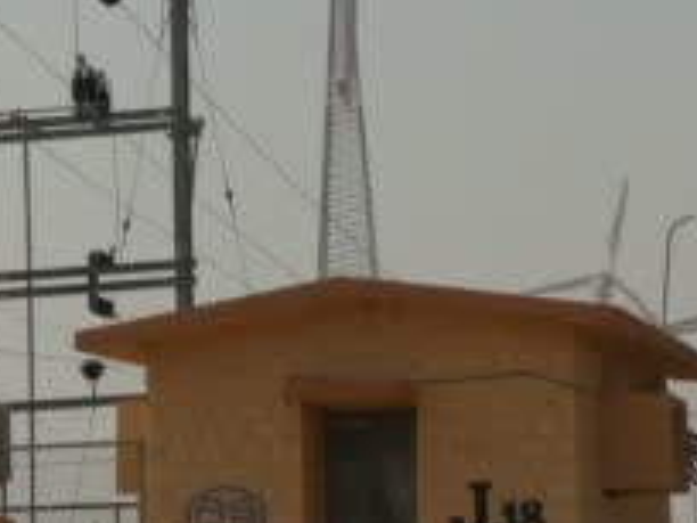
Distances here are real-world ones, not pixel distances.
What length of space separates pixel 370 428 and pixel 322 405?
52 centimetres

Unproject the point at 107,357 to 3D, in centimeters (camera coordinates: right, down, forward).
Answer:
(-196, 78, 2600)

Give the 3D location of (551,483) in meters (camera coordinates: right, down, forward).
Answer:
(1.56, 1.71, 24.73)

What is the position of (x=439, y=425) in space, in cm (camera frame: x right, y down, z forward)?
(70, 128, 2498)

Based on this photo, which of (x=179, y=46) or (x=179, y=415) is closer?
(x=179, y=415)

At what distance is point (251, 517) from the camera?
2529 centimetres

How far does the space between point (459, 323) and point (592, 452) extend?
1.48m

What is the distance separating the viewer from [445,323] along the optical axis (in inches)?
988

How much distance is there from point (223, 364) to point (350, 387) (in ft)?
3.71

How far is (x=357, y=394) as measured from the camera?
25.1 metres

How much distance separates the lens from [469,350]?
25020 mm

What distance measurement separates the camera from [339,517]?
1009 inches

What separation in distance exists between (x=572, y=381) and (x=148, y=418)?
356 cm

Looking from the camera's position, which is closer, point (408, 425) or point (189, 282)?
point (408, 425)

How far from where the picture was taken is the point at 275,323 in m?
25.4

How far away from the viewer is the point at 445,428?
25.0 metres

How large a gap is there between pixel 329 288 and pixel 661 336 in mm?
3165

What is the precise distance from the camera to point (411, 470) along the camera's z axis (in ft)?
83.8

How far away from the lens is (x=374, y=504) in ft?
84.0

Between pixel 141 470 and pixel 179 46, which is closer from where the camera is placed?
pixel 141 470

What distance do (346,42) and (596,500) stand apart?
13.6 m
